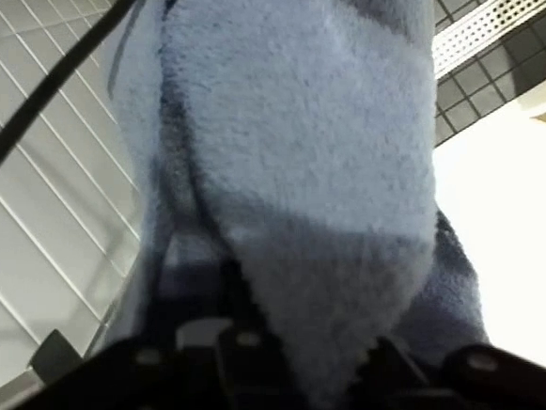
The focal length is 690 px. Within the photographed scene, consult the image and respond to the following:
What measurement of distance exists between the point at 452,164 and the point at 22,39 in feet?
3.399

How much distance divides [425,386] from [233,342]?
3.3 centimetres

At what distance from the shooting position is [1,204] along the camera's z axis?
17.48 inches

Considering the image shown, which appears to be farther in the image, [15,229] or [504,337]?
[504,337]

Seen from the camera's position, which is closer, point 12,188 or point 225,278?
point 225,278

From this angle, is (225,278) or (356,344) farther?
(225,278)

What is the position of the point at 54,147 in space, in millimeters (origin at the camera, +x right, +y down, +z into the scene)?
(-183, -50, 562)

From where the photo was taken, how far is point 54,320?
42.5 cm

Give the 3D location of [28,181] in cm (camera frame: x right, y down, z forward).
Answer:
(-18.1, -1.9, 49.4)

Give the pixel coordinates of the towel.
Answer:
(303, 86)

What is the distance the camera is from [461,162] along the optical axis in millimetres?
1476

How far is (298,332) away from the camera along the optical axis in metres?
0.133

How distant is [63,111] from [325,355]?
54.2 centimetres

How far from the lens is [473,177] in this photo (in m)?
1.485

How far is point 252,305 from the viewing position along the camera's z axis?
0.464 ft

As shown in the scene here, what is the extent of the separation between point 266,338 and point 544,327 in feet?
5.172

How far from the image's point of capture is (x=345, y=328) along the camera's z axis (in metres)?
0.131

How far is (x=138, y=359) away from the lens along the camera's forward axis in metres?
0.114
